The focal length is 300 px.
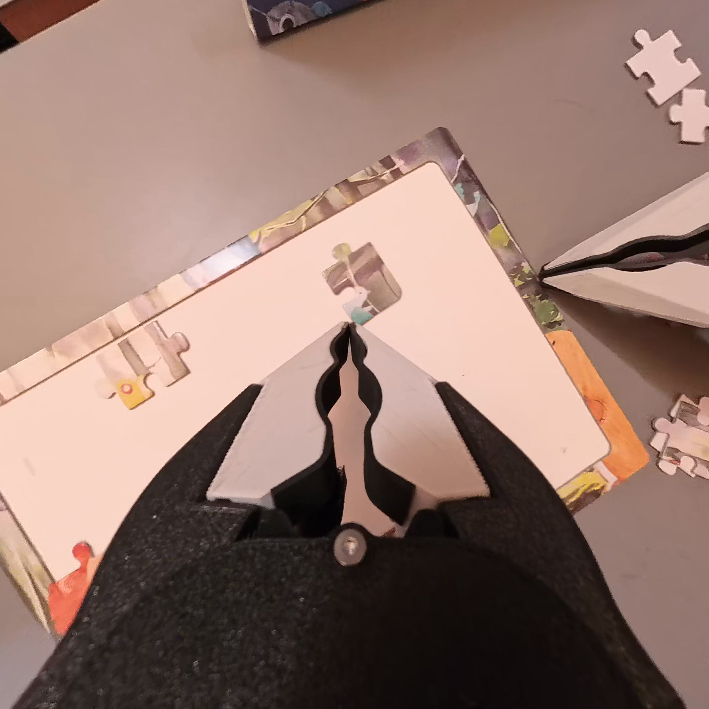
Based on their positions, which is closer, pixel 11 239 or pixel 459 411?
pixel 459 411

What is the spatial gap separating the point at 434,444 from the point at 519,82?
0.690 ft

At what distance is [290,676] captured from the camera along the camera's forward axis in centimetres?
3.9

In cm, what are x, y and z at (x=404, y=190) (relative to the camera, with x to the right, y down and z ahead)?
(2.7, -8.9, 16.0)

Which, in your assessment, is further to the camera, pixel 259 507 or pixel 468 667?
pixel 259 507

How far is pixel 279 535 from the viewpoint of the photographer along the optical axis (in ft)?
0.183

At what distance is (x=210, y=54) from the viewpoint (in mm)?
157

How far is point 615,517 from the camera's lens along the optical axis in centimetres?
16.1

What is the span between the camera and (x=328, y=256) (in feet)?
0.514

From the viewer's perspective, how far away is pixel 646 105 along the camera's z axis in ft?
0.561

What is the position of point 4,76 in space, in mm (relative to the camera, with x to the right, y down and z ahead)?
(-176, -139, 149)

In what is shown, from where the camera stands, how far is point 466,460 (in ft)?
0.234

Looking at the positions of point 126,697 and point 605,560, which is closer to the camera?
point 126,697

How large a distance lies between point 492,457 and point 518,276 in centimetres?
12.6

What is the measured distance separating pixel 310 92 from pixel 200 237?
0.098 m

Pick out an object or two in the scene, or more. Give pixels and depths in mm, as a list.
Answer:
- puzzle tray [460,345]: 159 mm

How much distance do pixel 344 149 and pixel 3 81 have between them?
0.569ft

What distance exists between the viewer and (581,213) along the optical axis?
166mm
